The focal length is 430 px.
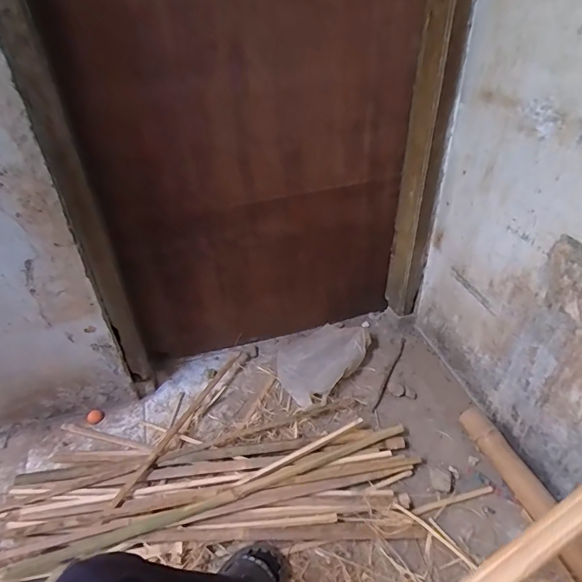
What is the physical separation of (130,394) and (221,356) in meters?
0.302

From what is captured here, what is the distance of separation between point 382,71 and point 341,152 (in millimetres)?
215

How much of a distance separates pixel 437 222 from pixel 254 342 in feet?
2.292

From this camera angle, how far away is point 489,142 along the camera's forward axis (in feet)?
3.238

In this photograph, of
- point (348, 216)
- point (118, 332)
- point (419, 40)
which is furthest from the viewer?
point (348, 216)

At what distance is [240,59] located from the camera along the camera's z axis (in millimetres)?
987

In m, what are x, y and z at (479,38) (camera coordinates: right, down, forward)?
(0.422, -0.563, 0.966)

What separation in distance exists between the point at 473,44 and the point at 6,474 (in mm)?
1599

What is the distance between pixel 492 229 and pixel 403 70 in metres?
0.462

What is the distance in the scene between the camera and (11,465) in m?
1.195

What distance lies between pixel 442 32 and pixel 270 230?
0.634 m

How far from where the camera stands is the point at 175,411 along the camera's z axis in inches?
50.15

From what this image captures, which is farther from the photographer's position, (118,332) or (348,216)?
(348,216)

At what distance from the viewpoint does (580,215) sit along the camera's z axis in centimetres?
79.8

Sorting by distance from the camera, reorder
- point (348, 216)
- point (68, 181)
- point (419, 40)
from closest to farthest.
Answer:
point (68, 181)
point (419, 40)
point (348, 216)

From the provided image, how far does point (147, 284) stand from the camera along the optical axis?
1.207 metres

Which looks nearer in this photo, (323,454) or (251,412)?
(323,454)

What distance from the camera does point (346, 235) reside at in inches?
52.69

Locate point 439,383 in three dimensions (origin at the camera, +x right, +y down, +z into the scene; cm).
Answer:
(45.1, 28.1, 131.1)

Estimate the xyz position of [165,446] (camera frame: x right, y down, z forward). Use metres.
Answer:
(-0.330, 0.409, 1.142)

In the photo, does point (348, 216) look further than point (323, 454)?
Yes

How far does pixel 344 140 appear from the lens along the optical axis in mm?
1143

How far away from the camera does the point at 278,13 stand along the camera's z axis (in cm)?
95.8
